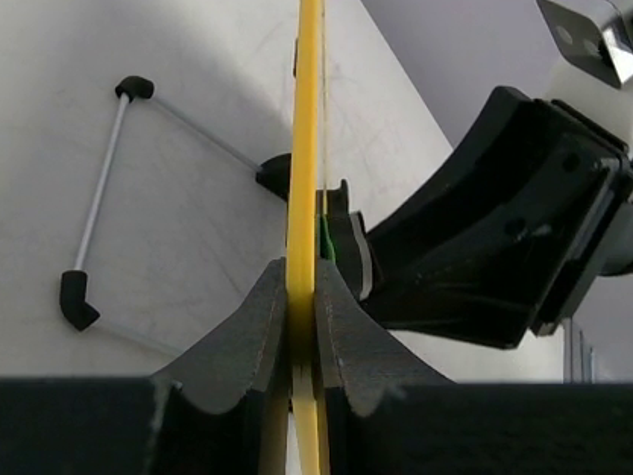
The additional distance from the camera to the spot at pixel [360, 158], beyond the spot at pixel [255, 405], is 48.2 cm.
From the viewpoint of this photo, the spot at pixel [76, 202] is 26.7 cm away.
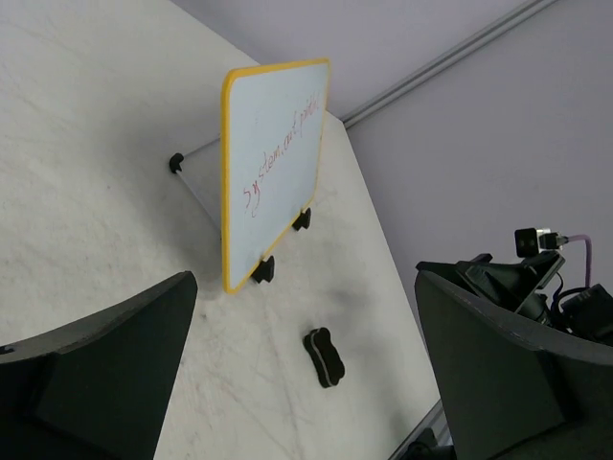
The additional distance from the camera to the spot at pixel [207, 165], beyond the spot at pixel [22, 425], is 39.5 cm.
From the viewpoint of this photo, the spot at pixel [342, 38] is 75.4 cm away.
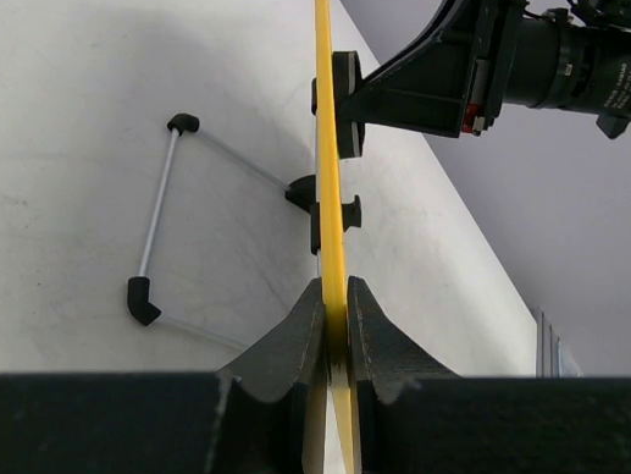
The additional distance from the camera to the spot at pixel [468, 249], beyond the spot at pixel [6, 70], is 43.5 cm.
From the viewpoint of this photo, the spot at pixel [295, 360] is 8.0 cm away.
